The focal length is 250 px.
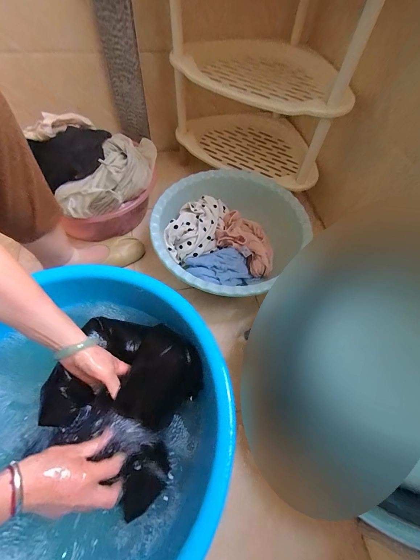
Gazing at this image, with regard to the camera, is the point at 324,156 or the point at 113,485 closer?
the point at 113,485

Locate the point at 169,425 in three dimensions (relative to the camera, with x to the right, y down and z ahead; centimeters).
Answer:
(-6.9, 24.9, 43.0)

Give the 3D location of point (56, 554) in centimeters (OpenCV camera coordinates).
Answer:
(-20.6, 36.9, 33.9)

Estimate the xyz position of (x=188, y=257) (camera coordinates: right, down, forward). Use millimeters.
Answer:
(-55, -57, 638)

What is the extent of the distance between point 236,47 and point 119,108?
1.237ft

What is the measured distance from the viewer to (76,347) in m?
0.372

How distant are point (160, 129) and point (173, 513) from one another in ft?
3.326

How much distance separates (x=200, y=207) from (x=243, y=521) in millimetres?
636

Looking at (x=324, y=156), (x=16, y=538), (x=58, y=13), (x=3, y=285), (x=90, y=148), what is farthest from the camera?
(x=324, y=156)

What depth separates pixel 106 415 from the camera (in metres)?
0.406

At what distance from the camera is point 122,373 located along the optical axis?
41.9 centimetres

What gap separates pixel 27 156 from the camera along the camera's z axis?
0.351 meters

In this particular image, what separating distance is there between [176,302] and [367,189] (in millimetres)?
730

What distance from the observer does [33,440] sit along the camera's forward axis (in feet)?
1.305

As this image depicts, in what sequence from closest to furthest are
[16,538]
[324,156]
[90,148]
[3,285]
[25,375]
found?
[3,285], [16,538], [25,375], [90,148], [324,156]

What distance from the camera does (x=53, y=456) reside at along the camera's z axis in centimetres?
32.9

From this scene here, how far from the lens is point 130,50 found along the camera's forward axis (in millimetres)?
630

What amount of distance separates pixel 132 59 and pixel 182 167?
1.142ft

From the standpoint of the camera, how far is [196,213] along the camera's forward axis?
64.3 cm

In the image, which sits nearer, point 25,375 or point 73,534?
point 73,534

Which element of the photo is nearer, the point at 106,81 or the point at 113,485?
the point at 113,485

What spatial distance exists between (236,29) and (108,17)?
1.022 ft

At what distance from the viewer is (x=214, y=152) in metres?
0.828
